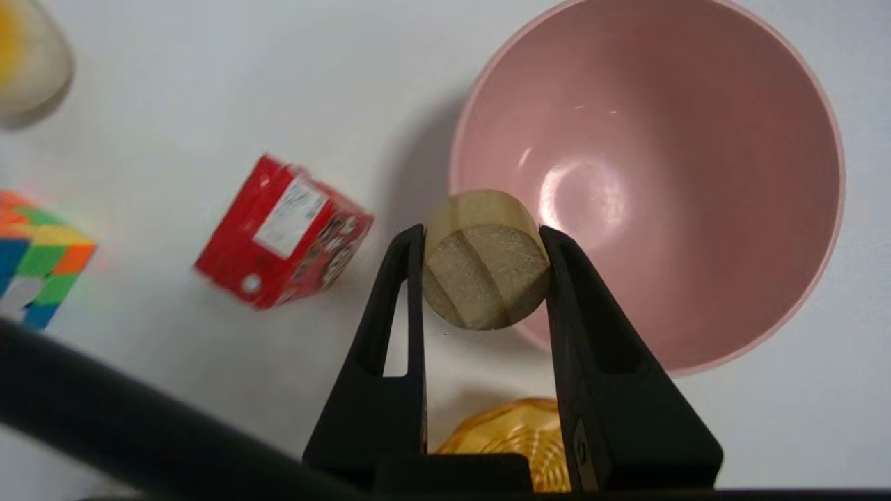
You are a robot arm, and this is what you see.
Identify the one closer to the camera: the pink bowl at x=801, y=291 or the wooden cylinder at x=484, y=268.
That's the wooden cylinder.
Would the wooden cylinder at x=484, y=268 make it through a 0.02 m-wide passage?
No.
